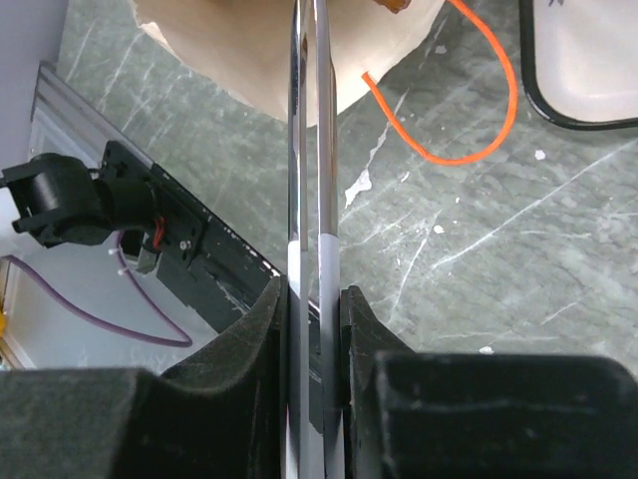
Distance to pixel [503, 279] exceeds distance to pixel [260, 74] by how much, in cm? Roughly is fine. 5 cm
Pixel [562, 21] is how far from the camera, in cm? Roughly is fine. 28 cm
Now find how far pixel [120, 362] is from pixel [426, 309]. Give it in cm. Roughly is fine. 49 cm
Which is nearer in depth, pixel [426, 309] or pixel [120, 362]? pixel [426, 309]
Work out how far pixel [503, 86] is from the camera's viewpoint. Give it in cm. Roughly is fine. 31 cm
Estimate how far from the lens pixel [86, 186] is. Give it in cm. Roughly is fine. 44 cm
